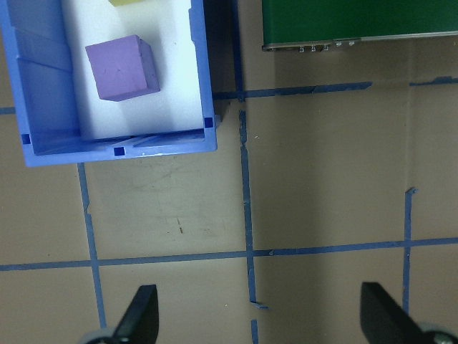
What is the depth value of the purple block? Tell me briefly. -> 14.6 inches or so.
Would you mind estimating how wide the purple block is? Tell me briefly. -> Somewhere near 2.8 inches.
